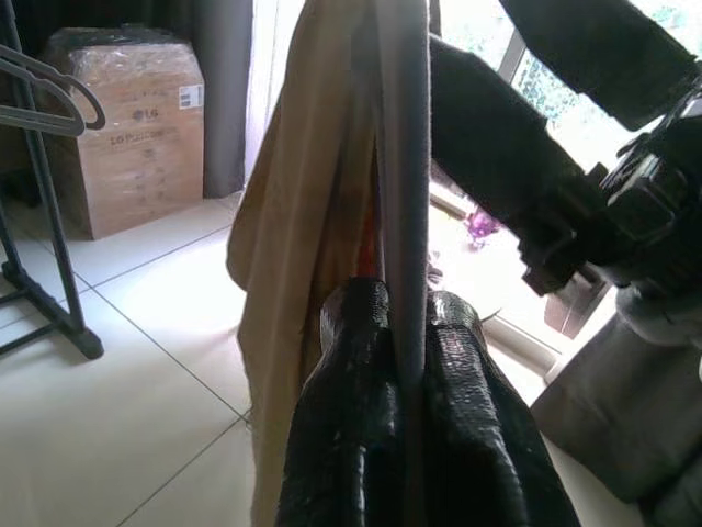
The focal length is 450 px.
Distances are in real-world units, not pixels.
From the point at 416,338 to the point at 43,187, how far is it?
3.120ft

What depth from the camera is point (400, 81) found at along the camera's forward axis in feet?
0.199

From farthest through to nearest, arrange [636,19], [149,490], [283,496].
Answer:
[149,490], [636,19], [283,496]

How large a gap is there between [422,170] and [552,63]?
0.385 feet

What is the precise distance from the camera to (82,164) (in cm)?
115.2

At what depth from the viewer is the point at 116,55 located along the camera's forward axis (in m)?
1.089

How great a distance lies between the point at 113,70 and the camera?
1.101 meters

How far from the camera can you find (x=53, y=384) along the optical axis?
3.005 feet

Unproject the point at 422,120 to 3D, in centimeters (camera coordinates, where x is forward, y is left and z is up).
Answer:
(6.2, -1.0, 2.0)

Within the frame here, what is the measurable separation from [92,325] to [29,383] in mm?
172

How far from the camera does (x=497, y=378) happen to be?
6.5cm

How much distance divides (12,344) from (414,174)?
116.9 cm

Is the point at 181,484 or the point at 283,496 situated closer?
the point at 283,496

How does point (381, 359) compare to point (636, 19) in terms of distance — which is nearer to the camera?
point (381, 359)

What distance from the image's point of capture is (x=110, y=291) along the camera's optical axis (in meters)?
1.130

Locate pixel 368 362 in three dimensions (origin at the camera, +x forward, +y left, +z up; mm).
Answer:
(65, -2, -14)

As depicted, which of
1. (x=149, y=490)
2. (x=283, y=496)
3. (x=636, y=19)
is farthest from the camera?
(x=149, y=490)

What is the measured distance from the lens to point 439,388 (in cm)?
6.3

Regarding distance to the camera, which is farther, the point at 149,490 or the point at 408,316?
the point at 149,490

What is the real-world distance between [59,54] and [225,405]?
89.4 centimetres

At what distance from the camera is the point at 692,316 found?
0.131 meters

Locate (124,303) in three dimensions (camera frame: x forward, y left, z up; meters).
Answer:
(1.106, 0.580, -0.099)
